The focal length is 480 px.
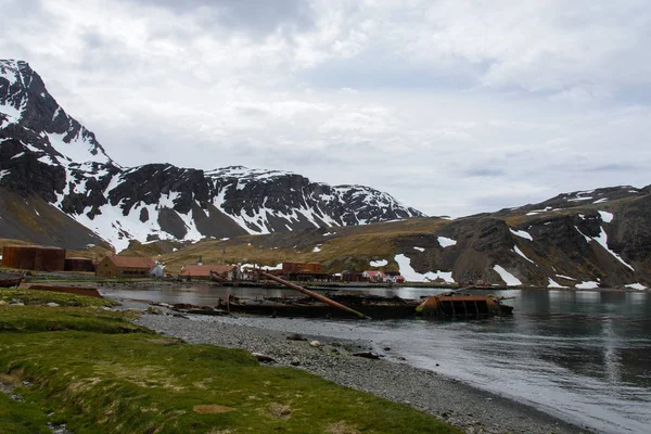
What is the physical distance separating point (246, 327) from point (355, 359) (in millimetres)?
21397

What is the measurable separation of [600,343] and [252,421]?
158 feet

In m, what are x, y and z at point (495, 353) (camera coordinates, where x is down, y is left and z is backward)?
(12.04, -15.01, -42.06)

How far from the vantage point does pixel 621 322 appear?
6950 cm

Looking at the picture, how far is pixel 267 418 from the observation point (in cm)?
1305

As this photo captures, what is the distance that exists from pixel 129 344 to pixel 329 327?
37.9 meters

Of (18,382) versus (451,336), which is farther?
(451,336)

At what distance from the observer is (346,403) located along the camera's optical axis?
15211mm

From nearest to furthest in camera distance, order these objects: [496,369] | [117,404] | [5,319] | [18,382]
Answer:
[117,404], [18,382], [5,319], [496,369]

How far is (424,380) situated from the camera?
28.3 meters

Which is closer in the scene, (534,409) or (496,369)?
(534,409)

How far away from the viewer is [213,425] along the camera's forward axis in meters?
11.9

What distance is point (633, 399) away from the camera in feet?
89.0

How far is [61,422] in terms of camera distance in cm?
1315

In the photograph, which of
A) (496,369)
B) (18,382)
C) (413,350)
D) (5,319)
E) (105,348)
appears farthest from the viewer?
(413,350)

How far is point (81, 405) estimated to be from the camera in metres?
14.1

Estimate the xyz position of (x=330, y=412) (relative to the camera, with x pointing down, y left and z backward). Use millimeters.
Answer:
(5741, -143, -13945)

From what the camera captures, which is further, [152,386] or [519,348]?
[519,348]

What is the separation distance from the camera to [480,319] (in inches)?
3012

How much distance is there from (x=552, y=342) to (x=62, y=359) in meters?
46.4

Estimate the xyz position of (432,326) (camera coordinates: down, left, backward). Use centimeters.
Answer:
(1494, -1464, -6519)

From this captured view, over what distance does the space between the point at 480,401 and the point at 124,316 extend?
1186 inches

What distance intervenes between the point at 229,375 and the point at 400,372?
15.0 metres
